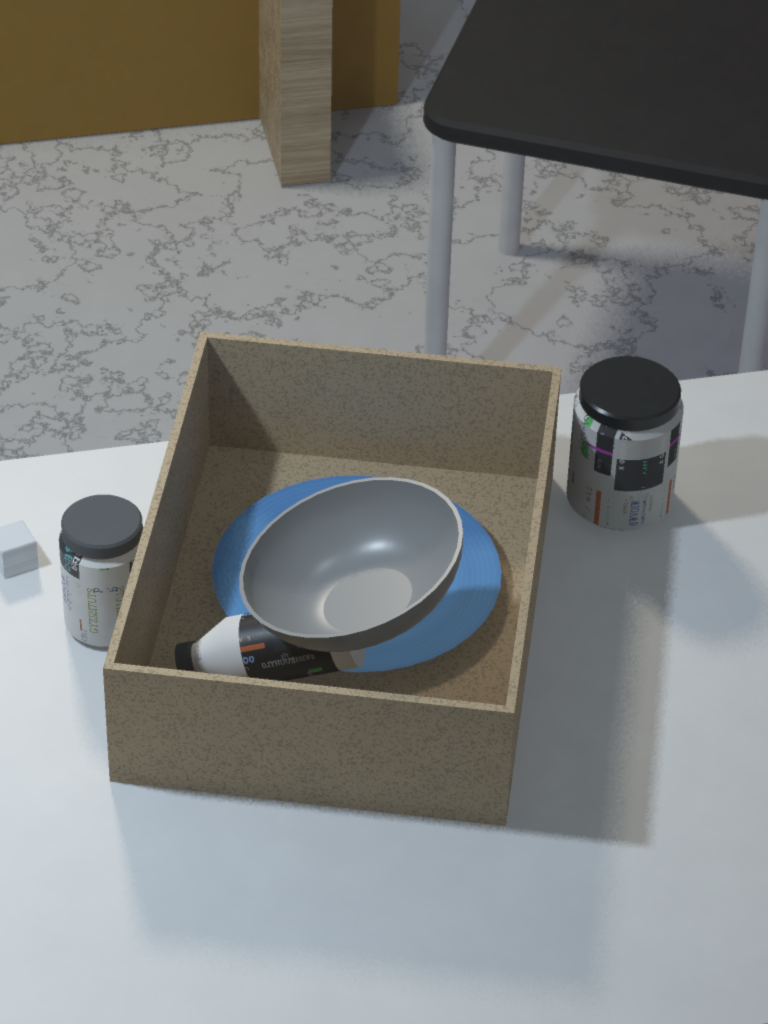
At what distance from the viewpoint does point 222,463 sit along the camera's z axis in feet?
8.064

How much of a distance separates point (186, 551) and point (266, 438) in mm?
143

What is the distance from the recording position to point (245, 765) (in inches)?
84.83

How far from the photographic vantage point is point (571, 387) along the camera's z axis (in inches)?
143.28

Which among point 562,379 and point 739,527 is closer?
point 739,527

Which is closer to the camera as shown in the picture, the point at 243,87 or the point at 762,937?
the point at 762,937

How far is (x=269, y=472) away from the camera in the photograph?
2.451 m

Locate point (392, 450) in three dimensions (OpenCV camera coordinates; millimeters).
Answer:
(7, -52, 2453)

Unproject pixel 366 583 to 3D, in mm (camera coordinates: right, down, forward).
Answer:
(-13, 54, 2212)

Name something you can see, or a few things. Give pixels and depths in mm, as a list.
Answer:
- jar (625, 443): 2340 mm

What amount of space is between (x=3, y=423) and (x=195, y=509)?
119.5 centimetres

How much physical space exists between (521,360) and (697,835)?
5.186 ft

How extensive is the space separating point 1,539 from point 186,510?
0.154 metres

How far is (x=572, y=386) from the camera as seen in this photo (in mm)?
3641

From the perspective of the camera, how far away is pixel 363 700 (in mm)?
2093

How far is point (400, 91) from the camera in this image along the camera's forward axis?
4.129 m

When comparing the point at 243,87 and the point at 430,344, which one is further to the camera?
the point at 243,87

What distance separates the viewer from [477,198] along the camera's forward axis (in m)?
3.938
